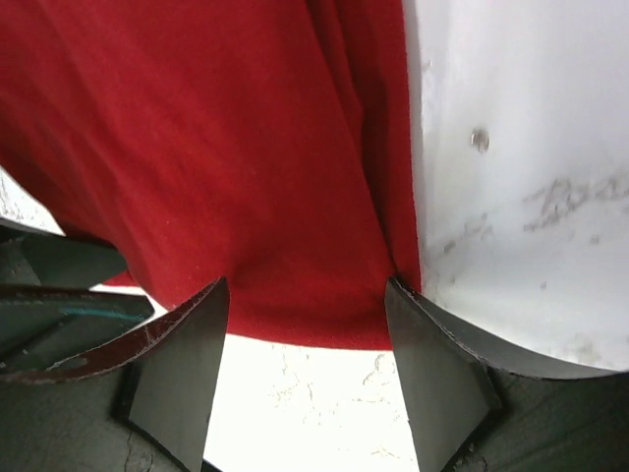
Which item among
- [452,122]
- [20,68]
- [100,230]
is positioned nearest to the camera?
[452,122]

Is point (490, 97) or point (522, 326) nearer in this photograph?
point (490, 97)

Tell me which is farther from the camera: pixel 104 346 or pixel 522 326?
pixel 522 326

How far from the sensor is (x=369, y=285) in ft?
0.496

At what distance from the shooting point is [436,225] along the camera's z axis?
0.431 feet

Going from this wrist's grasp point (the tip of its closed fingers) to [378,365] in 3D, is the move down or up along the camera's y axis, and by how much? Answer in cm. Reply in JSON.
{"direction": "down", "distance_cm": 3.8}

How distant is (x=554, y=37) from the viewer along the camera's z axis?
0.093 metres

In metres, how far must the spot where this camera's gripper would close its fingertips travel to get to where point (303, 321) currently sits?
0.034

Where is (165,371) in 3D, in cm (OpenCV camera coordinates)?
(-3.3, 3.0, 8.5)

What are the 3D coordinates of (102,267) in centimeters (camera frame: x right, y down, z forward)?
(-14.0, 2.1, 25.5)

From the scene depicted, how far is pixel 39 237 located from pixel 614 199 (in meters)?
0.280

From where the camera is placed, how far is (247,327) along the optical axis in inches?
7.78

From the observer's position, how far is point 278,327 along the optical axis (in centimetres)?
18.6

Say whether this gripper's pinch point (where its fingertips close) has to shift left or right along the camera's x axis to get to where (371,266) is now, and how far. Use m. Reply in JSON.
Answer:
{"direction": "right", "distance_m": 0.024}

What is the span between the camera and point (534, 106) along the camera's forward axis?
0.101 meters

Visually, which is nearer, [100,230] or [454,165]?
[454,165]

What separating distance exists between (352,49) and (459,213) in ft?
0.202

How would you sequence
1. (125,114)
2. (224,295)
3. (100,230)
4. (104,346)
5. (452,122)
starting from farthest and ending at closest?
(100,230)
(125,114)
(224,295)
(452,122)
(104,346)

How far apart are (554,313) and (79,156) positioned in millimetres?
234

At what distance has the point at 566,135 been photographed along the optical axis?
10.0 centimetres

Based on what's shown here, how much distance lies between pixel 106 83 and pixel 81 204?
3.92 inches

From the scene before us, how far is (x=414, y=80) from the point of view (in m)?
0.115

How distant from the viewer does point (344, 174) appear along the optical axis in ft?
0.439

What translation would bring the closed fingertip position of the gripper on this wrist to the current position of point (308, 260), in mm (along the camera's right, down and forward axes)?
(0, -11, 10)

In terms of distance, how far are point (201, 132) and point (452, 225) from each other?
0.102 meters

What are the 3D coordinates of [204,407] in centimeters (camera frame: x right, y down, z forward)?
(-3.3, 5.2, 11.6)

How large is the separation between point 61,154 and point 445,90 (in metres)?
0.216
